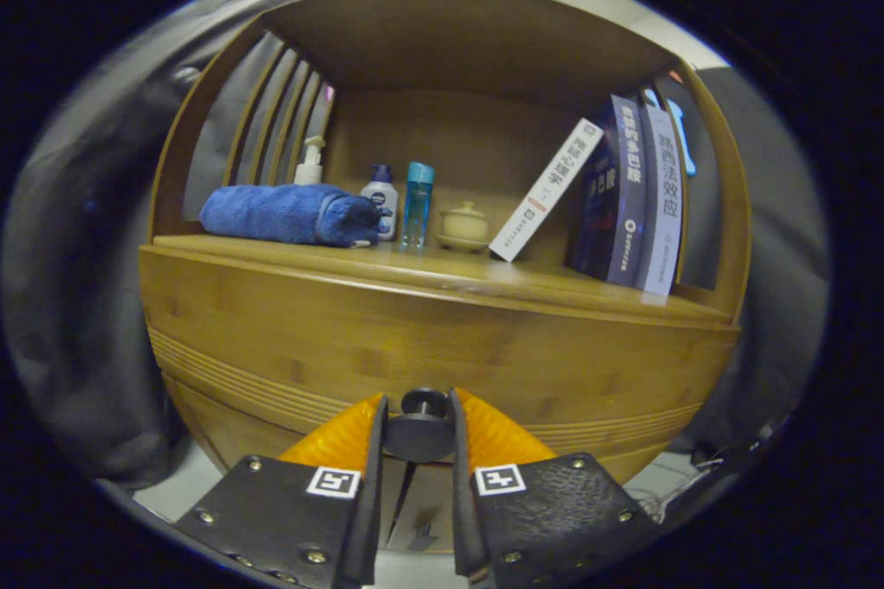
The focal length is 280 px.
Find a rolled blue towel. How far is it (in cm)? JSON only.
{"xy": [289, 213], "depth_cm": 20.6}
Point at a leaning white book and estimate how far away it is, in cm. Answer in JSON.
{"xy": [547, 189], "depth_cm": 28.8}
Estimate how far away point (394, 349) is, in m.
0.152
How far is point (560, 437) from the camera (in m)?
0.153
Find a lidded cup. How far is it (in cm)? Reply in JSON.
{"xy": [464, 226], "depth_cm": 37.1}
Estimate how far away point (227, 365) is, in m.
0.162
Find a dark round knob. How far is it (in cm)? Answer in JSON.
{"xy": [420, 424], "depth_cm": 11.1}
